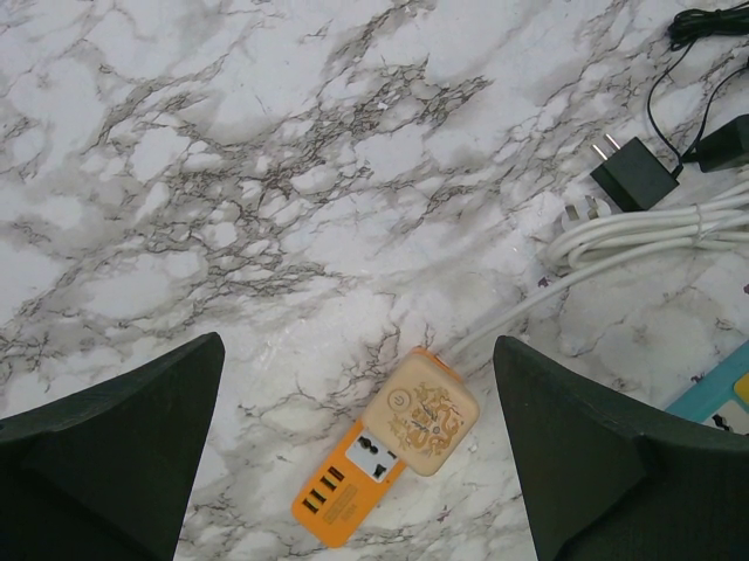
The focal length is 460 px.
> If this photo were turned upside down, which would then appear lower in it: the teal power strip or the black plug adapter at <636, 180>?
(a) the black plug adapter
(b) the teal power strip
(a)
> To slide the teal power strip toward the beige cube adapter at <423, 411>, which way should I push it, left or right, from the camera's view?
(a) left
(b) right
(a)
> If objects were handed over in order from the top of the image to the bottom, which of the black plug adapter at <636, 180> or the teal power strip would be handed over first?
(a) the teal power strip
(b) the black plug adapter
(b)
